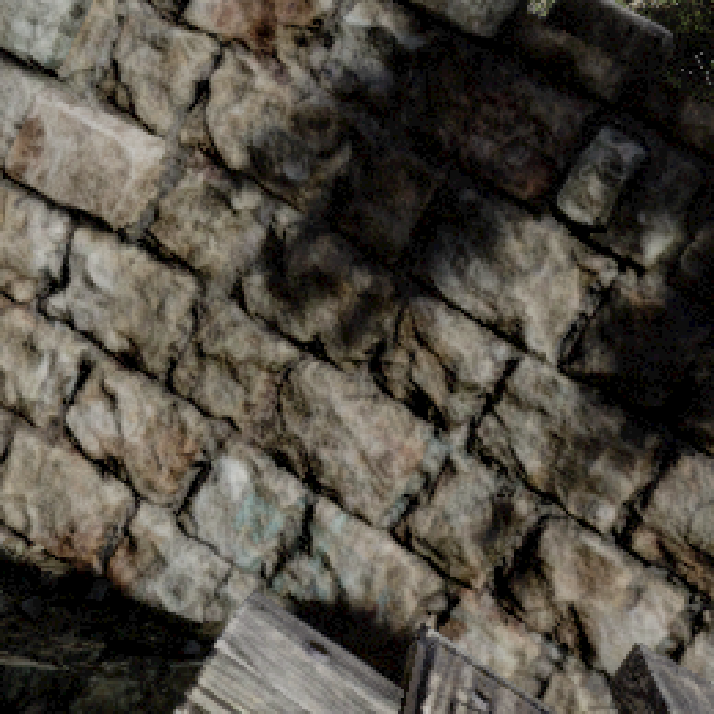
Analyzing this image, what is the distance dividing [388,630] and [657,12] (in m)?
16.2

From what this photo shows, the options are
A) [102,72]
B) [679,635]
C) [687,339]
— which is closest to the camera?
[687,339]

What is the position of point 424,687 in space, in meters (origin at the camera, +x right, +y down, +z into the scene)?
(0.09, 0.41, 1.19)

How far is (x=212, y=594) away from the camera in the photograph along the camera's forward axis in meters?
3.45

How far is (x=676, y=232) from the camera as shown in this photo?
2.76 metres

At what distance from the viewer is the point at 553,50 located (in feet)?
9.07

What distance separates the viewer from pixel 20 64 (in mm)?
3302

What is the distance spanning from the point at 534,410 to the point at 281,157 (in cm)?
125

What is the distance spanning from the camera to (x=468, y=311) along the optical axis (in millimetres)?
3013

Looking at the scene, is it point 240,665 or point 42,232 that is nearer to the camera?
point 240,665

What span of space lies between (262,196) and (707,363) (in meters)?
1.62

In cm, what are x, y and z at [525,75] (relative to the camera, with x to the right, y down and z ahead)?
(57, -95, 281)

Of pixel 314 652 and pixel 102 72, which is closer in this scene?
pixel 314 652

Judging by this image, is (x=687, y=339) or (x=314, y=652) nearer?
(x=314, y=652)

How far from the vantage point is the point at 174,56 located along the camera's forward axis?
10.3 feet

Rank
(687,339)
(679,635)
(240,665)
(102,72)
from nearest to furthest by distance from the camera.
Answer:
(240,665)
(687,339)
(679,635)
(102,72)

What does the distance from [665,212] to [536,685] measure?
1.66 metres

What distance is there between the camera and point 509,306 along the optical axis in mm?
2972

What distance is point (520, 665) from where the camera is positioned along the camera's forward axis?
125 inches

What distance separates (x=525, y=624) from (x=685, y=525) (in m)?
0.64

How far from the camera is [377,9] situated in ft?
9.54

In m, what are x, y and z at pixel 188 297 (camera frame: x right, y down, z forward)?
(-0.62, -0.24, 3.28)

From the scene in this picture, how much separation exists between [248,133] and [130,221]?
0.57 meters
